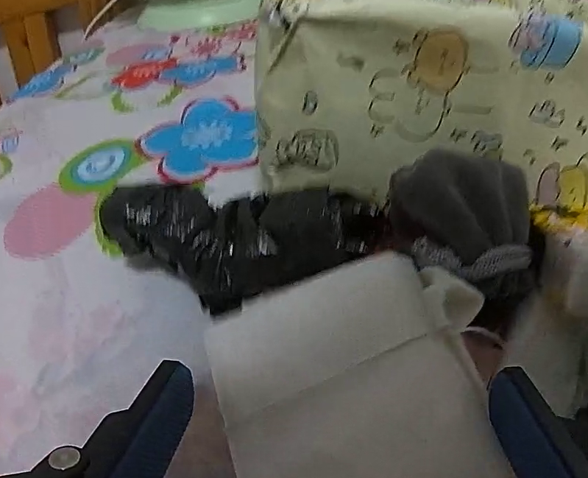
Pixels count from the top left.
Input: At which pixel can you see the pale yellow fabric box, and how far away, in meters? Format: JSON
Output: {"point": [466, 85], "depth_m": 0.146}
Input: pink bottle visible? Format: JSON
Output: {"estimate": false}
